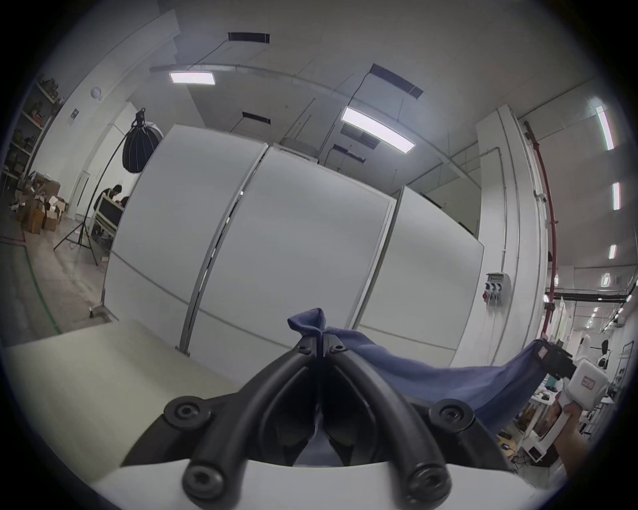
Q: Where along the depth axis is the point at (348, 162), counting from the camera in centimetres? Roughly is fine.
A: 664 centimetres
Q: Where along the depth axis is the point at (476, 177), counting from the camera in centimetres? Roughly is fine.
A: 337 centimetres
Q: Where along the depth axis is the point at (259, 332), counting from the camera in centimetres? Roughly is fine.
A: 109 centimetres
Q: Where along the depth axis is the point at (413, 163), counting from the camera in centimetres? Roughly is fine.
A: 520 centimetres
